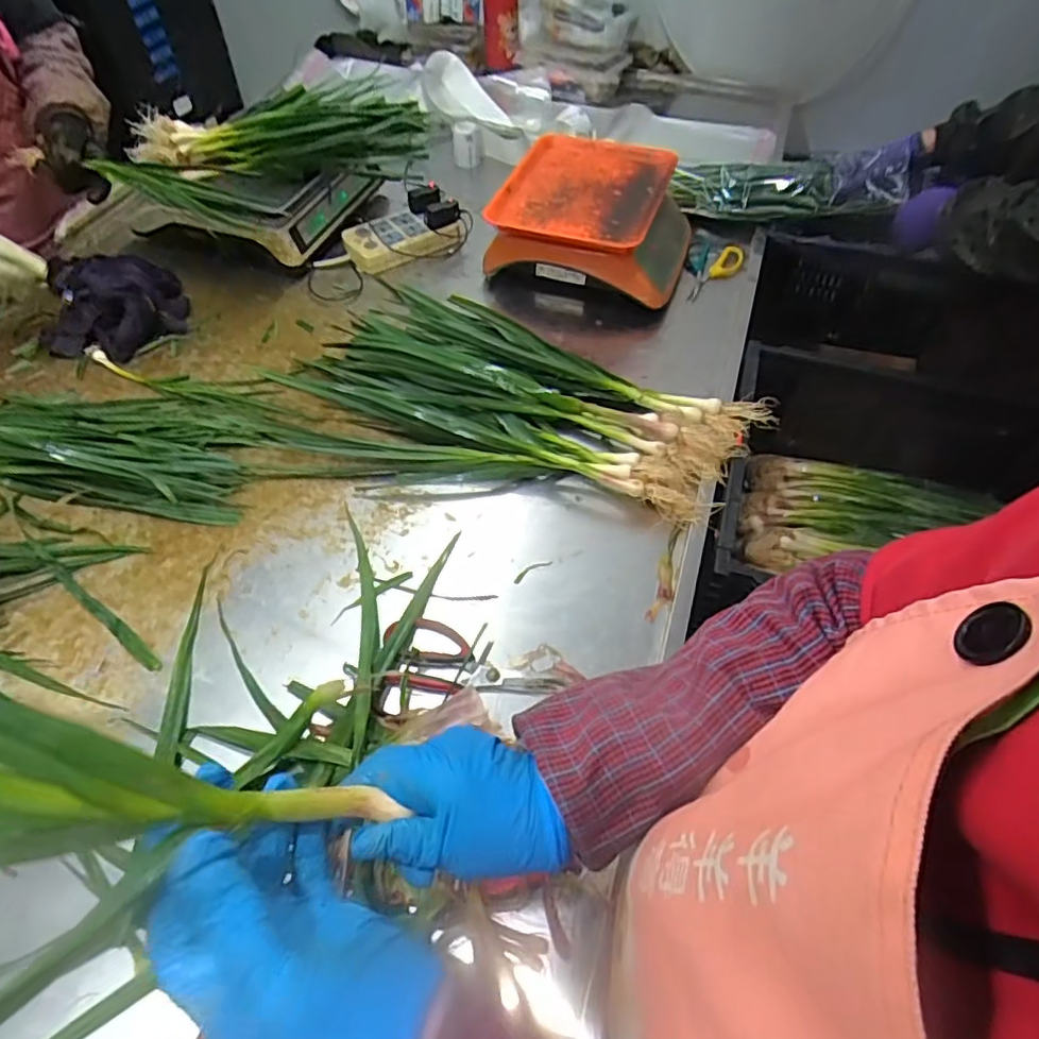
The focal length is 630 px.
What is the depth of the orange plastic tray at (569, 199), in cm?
96.4
